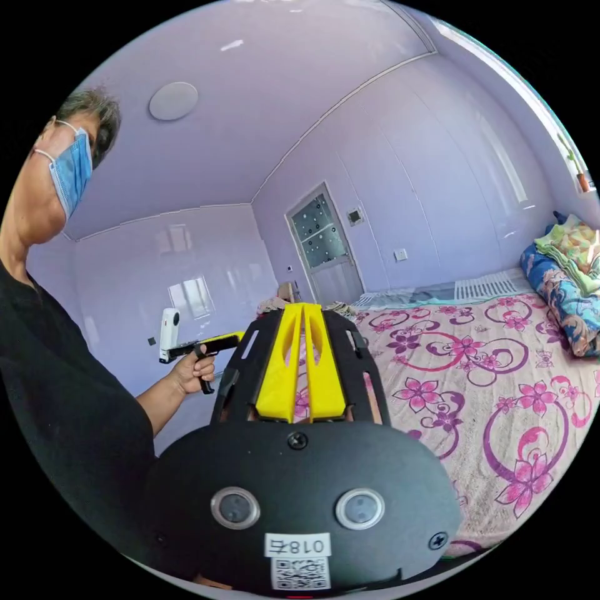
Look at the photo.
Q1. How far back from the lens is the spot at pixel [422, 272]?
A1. Approx. 1.36 metres.

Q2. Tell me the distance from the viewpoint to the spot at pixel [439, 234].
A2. Approx. 1.14 metres.

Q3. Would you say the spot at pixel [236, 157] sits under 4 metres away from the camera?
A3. Yep.

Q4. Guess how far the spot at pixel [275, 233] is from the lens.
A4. Approx. 2.80 metres.

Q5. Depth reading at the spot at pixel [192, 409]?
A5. Approx. 1.69 metres.

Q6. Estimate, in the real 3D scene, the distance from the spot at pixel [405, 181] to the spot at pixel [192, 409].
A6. Approx. 3.29 metres.

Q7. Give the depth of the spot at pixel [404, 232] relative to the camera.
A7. Approx. 1.37 metres.

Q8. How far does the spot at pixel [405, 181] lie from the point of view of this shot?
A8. Approx. 1.16 metres.

